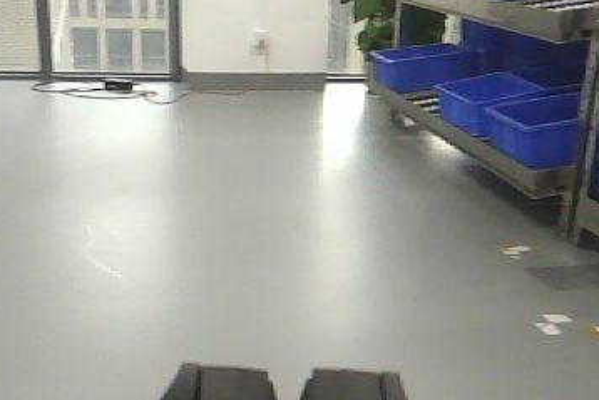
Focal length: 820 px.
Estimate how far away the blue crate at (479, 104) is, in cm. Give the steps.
Physical size ≈ 42.2 cm
Edges: (441, 113), (545, 91)
Size in the image = √((545 − 441)² + (113 − 91)²) = 106 px
Distance = focal length × physical size ÷ size in the image = 820 × 42.2 ÷ 106 = 326.5 cm
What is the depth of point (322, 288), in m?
2.318
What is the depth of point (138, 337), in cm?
201.2
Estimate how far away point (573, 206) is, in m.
2.759
